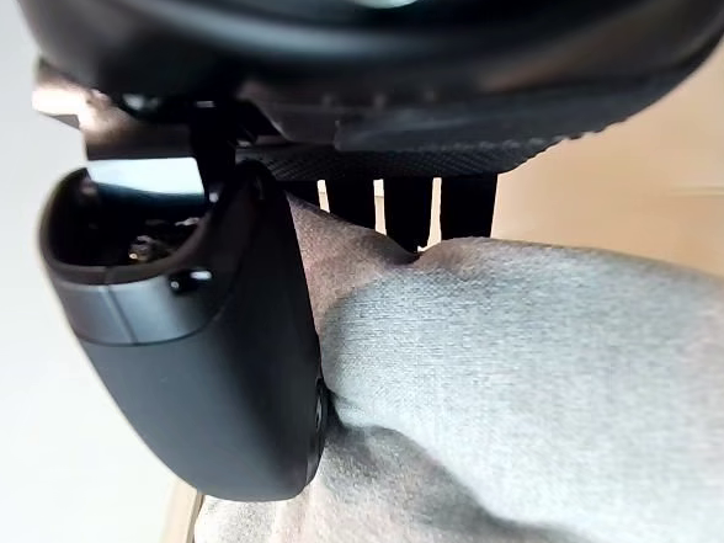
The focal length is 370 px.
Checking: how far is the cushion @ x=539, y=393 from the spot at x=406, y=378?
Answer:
The distance is about 0.027 m.
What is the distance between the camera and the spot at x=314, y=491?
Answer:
Its depth is about 0.090 m.
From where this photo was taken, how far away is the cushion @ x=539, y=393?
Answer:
Maybe 0.075 m.
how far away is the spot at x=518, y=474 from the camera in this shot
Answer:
Estimated at 0.077 m.
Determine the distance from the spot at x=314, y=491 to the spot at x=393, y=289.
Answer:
About 0.054 m, straight-line.
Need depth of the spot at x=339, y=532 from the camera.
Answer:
The camera is 0.086 m from the spot at x=339, y=532.
